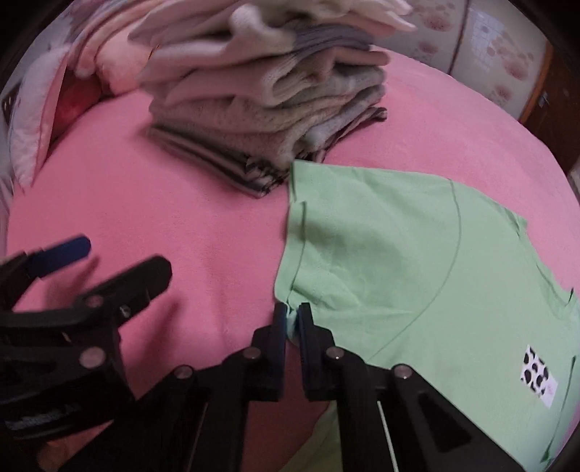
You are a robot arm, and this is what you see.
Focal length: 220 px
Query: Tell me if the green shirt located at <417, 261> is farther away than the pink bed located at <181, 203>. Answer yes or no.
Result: No
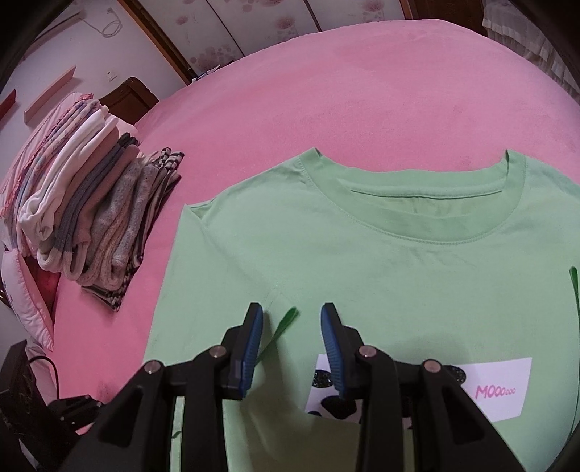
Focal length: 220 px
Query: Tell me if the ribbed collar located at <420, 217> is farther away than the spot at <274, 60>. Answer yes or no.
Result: No
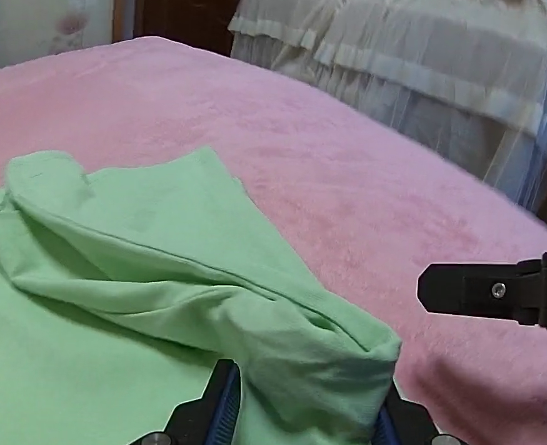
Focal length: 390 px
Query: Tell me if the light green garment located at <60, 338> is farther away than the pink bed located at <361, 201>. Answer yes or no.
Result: No
